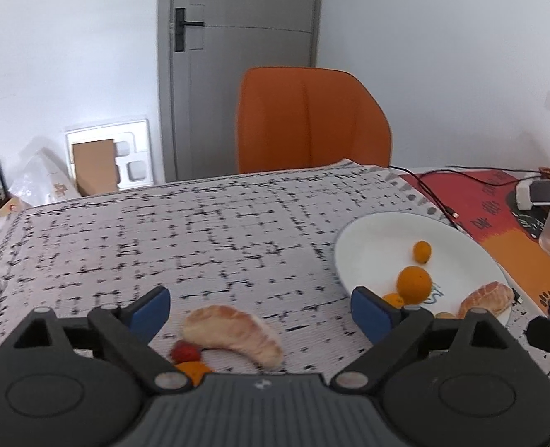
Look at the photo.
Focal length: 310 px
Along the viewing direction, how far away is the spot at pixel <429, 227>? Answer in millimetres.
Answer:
approximately 358 millimetres
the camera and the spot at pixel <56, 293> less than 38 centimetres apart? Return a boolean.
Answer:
true
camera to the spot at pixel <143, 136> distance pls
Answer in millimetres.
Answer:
approximately 1480 millimetres
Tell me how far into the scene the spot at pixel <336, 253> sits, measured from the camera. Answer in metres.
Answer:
approximately 0.294 metres
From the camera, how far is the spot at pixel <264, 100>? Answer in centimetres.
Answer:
approximately 68.3 centimetres
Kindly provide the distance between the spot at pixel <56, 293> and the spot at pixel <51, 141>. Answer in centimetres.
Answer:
approximately 151.3 centimetres
